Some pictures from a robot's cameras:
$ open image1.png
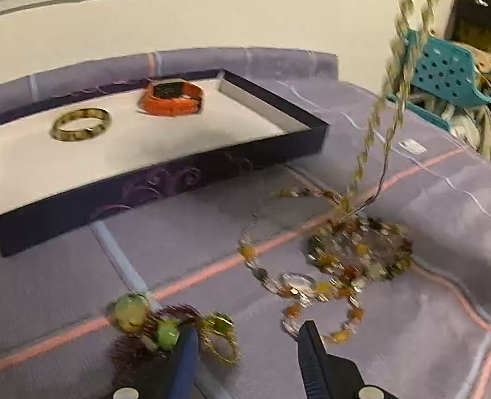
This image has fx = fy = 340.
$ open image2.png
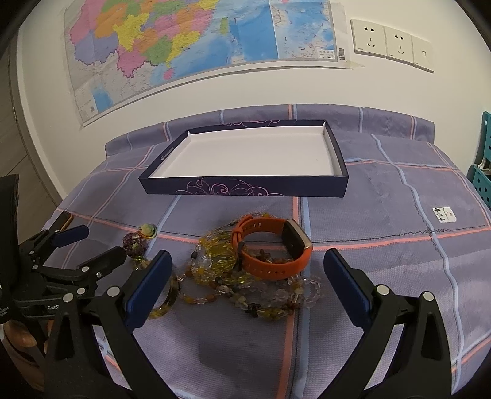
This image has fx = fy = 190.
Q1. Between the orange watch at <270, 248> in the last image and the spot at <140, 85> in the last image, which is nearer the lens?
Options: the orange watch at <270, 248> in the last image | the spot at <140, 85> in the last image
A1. the orange watch at <270, 248> in the last image

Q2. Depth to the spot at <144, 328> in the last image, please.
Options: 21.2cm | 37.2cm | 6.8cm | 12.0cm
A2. 12.0cm

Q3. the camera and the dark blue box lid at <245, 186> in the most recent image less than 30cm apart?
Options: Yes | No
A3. Yes

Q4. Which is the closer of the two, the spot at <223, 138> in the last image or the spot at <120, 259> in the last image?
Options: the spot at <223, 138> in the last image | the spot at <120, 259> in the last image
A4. the spot at <120, 259> in the last image

